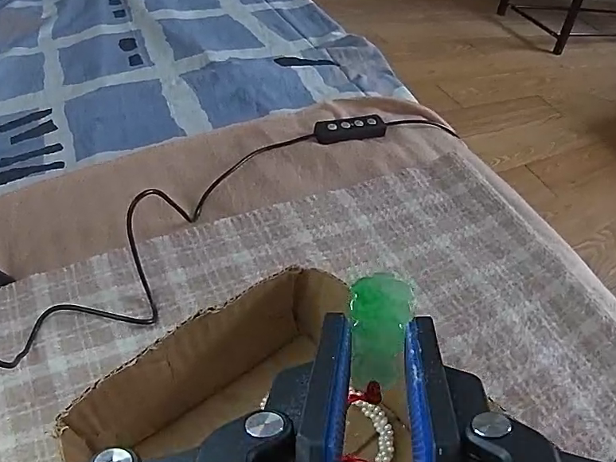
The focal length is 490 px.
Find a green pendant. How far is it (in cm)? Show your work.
Location: (379, 325)
Edge pixels: (378, 382), (382, 273)
Span in the image = sqrt((382 - 378)**2 + (382 - 273)**2) = 109 px
Actual span ~ 2.9 cm
Depth = focal length * actual span / span in the image = 490 * 2.9 / 109 = 13.0 cm
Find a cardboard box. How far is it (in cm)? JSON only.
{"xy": [182, 349], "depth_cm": 22.7}
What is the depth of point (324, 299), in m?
0.27
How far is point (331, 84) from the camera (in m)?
0.55
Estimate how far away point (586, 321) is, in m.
0.33
